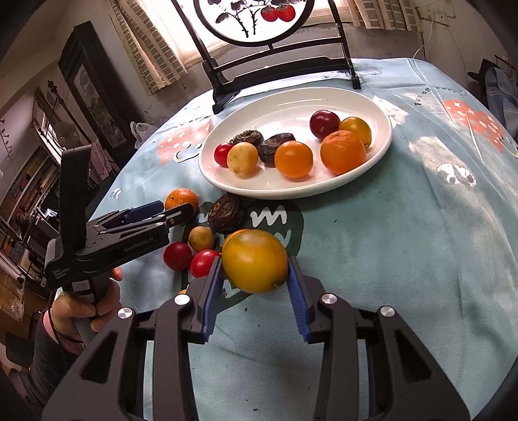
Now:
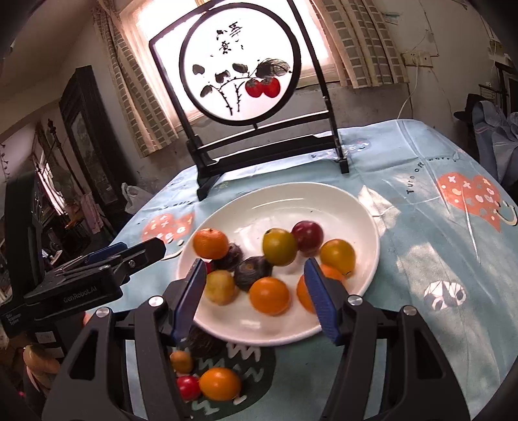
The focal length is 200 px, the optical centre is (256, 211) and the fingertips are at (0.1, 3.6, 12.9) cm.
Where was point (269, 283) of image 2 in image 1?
[293, 145]
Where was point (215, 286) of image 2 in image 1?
[240, 154]
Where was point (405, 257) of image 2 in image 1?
[416, 143]
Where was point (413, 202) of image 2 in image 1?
[420, 111]
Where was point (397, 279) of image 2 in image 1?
[410, 157]
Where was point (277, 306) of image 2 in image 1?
[302, 166]
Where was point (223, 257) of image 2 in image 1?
[246, 139]
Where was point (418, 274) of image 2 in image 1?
[429, 156]
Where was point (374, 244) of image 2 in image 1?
[387, 129]
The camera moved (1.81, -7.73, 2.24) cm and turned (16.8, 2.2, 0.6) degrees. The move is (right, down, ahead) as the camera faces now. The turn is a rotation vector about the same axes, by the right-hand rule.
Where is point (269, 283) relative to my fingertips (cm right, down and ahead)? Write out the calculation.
Match in image 1: (293, 145)
Lens distortion: too large to triangulate
Estimated depth ≈ 17.7 cm
Right of the camera ≈ 1.2 cm
Down from the camera ≈ 6.7 cm
Offset = (right, down, depth) - fingertips = (1.2, 6.7, 17.7) - (0.1, 3.6, 12.9) = (1.1, 3.1, 4.8) cm
Would the fingertips close on that exact spot? no
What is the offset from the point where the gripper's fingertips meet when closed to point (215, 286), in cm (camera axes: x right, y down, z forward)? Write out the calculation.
Match in image 1: (240, 154)
Lens distortion: too large to triangulate
Estimated depth ≈ 19.8 cm
Right of the camera ≈ -4.4 cm
Down from the camera ≈ 7.9 cm
Offset = (right, down, depth) - fingertips = (-4.4, 7.9, 19.8) - (0.1, 3.6, 12.9) = (-4.5, 4.3, 6.9) cm
Would the fingertips close on that exact spot? no
